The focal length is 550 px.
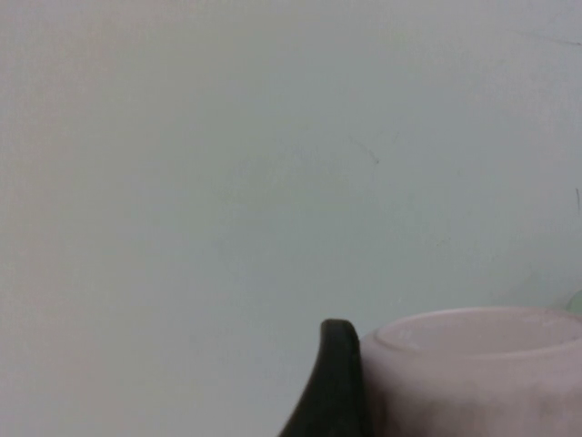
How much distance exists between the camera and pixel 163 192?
457 millimetres

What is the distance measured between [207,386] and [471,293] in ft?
0.92

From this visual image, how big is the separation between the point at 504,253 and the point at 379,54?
9.57 inches

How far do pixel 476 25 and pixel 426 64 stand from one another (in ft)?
0.20

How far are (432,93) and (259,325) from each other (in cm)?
26.9

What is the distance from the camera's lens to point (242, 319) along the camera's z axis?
0.50 meters

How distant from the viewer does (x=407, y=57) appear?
50.7cm

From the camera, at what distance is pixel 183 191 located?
0.46 m

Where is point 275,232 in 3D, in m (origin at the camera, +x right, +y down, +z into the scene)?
(-0.016, 0.008, 0.493)

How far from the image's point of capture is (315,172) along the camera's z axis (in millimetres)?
502

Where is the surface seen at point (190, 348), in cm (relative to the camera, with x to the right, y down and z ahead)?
(-9.0, 10.9, 48.7)

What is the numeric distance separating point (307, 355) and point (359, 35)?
0.30 meters

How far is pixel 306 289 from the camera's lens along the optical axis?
516mm

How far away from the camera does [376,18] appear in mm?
491

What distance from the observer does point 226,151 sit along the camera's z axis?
467mm

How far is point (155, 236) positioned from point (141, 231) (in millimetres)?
11

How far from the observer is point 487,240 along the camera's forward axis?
1.861 feet

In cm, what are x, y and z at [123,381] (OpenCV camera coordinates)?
(-14.4, 13.3, 47.2)
